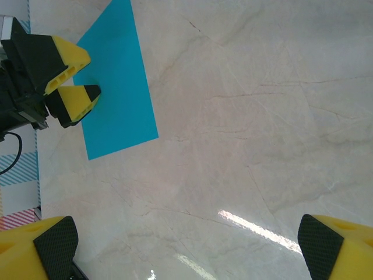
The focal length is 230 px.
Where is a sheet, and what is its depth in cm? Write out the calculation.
Pixel: (119, 99)
Opposite edges: (96, 19), (124, 149)
Size in pixels = sqrt((124 - 96)^2 + (149 - 19)^2) = 133 px
Physical size: about 19.5 cm
Depth = focal length * physical size / size in pixels = 230 * 19.5 / 133 = 33.7 cm
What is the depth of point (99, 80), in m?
0.35
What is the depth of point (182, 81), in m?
0.23
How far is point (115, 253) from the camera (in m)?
0.37
